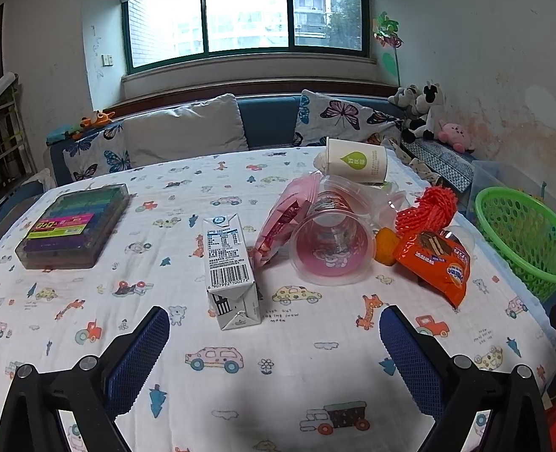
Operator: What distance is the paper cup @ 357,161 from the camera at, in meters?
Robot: 0.322 meters
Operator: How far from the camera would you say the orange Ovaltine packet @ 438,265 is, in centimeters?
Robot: 25.3 centimeters
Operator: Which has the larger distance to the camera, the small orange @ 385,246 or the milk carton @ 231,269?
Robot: the small orange
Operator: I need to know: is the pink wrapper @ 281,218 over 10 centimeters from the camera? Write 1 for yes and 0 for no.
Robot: 1
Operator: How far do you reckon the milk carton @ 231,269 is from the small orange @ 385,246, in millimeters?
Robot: 194 millimeters
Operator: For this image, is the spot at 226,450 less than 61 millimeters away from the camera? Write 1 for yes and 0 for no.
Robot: 0
